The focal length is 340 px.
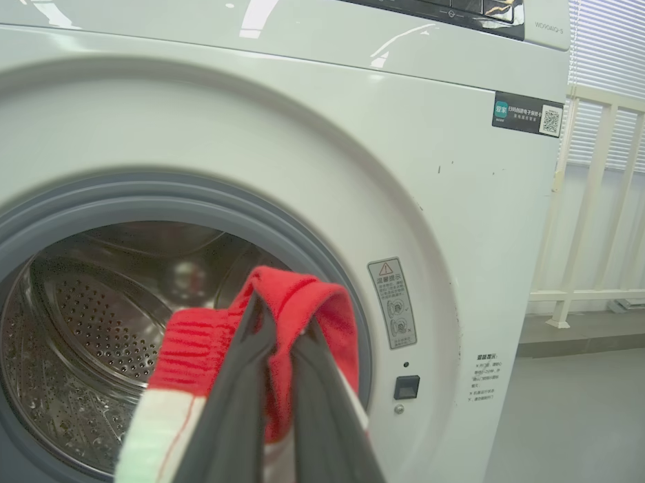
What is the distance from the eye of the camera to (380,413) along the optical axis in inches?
11.75

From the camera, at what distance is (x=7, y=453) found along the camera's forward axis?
0.749 feet

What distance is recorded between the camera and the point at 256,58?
190 millimetres

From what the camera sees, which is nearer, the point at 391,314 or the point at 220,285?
the point at 391,314

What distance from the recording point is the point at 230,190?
21.3 cm

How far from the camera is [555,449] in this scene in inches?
34.69

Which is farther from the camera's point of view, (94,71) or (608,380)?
(608,380)

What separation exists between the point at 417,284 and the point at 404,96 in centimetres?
14.1

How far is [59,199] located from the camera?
17.9 centimetres

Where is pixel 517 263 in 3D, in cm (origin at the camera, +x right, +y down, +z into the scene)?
(15.4, 1.8, 28.6)

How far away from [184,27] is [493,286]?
0.283 meters

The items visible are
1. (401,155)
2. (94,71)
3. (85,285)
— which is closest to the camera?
(94,71)

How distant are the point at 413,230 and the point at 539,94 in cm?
13.8

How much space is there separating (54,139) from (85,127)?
0.74 inches

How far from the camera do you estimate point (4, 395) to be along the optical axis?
0.249m

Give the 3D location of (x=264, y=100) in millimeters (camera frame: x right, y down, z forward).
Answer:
(-35, -87, 201)

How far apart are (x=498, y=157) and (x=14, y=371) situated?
451mm

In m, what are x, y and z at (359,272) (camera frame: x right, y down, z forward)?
(0.027, 0.024, 0.260)

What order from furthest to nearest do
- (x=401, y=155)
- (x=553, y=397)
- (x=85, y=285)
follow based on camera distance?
(x=553, y=397) → (x=85, y=285) → (x=401, y=155)

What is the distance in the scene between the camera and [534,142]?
0.267m

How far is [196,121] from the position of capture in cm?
19.3

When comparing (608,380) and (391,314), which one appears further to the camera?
(608,380)

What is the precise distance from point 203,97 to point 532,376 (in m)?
1.393
